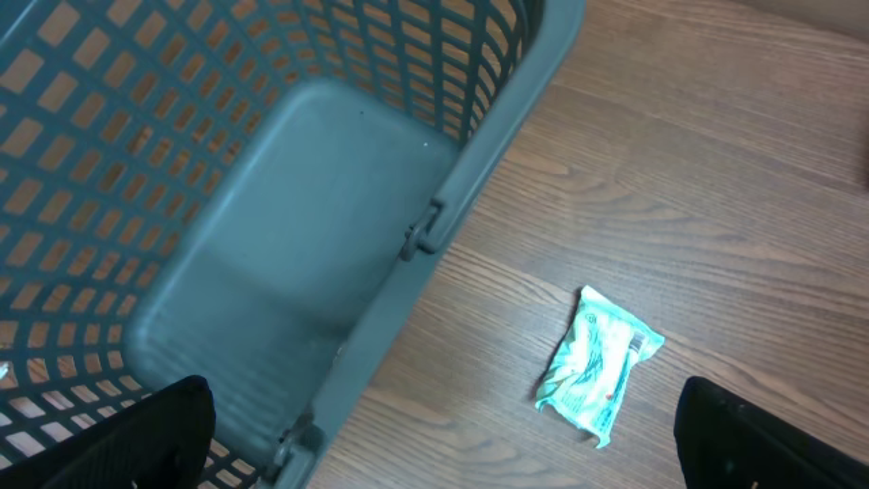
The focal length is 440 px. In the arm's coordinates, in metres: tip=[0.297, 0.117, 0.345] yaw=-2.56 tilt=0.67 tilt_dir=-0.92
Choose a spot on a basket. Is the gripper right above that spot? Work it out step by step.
Basket: pixel (254, 143)
Going straight down, the gripper lands at: (454, 354)
Offset right in the picture ≈ -0.211 m
Offset up in the picture ≈ 0.216 m
Picture right, in the arm's axes = (cos(yaw), sin(yaw)) = (cos(-2.56), sin(-2.56)) = (-0.836, -0.549)
Picture up, in the arm's axes = (-sin(yaw), cos(yaw)) = (0.549, -0.836)
Move = offset right * picture right + offset up * picture up = -0.211 * (-0.836, -0.549) + 0.216 * (0.549, -0.836) = (0.295, -0.065) m
Goal = tip + move = (0.297, 0.117) + (0.295, -0.065) = (0.592, 0.052) m
Distance to move = sqrt(0.295^2 + (-0.065)^2) = 0.302 m
Lined up (within 0.02 m)? 0.302 >= 0.02, so no
